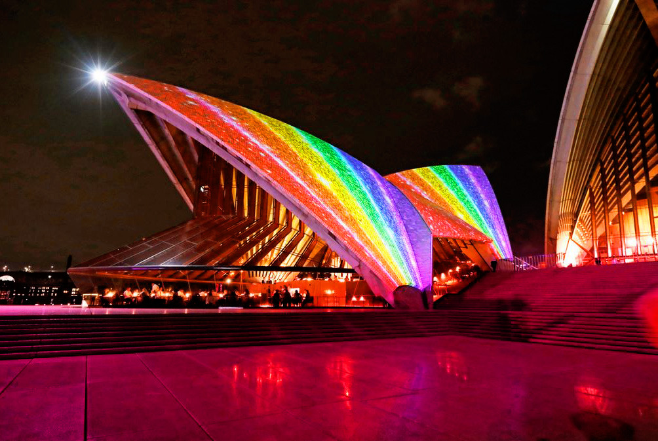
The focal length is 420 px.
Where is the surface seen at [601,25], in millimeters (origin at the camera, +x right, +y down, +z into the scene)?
(11648, -8306, 18109)

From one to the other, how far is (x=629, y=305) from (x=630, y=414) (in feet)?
28.3

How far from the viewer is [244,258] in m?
15.5

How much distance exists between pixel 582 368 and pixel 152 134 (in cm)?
1828

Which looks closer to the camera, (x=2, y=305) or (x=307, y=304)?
(x=307, y=304)

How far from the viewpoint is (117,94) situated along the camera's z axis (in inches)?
675

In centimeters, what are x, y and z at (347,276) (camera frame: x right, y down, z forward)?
(95, 294, 2239)

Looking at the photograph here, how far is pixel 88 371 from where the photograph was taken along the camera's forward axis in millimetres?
5859

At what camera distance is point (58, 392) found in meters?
4.50

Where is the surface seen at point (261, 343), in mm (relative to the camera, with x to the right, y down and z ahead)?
(-1479, 2698, 9344)

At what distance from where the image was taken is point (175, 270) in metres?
14.9

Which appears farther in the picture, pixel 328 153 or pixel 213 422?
pixel 328 153

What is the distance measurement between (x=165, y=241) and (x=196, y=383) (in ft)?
42.8

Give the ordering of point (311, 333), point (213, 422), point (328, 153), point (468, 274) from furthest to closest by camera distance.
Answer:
point (468, 274) > point (328, 153) > point (311, 333) > point (213, 422)

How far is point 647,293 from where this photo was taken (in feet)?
37.7

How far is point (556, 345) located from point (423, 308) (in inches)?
232

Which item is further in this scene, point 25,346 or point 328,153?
point 328,153

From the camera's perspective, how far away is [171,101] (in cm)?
1548

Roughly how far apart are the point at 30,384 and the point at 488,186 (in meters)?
25.3

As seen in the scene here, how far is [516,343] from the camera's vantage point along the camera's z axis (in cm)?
1026

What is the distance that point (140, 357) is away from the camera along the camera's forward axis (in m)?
7.34

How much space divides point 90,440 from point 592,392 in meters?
5.01

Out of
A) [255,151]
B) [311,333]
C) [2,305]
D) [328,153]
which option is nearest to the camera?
[311,333]
